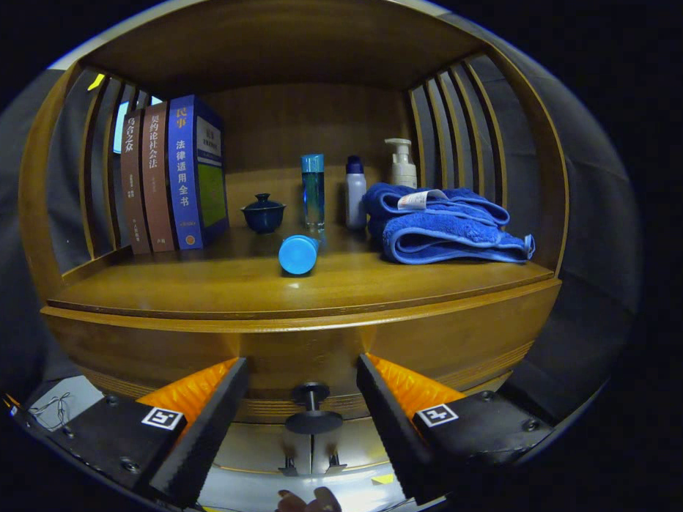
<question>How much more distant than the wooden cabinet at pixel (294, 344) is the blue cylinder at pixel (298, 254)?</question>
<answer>Roughly 6.0 centimeters farther from the camera.</answer>
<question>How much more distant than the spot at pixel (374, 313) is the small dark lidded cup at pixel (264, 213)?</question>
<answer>Roughly 20.5 centimeters farther from the camera.</answer>
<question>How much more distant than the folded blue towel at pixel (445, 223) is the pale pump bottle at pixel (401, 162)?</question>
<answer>Roughly 16.7 centimeters farther from the camera.</answer>
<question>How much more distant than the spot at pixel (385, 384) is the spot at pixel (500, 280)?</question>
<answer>Roughly 7.2 centimeters farther from the camera.</answer>
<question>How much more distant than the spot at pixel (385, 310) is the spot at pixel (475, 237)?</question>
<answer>Roughly 5.9 centimeters farther from the camera.</answer>
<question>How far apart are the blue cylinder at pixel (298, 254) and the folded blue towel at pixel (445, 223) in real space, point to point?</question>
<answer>I'd say 13.5 centimeters.</answer>
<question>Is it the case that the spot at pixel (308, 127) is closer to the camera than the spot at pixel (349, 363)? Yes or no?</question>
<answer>No.</answer>
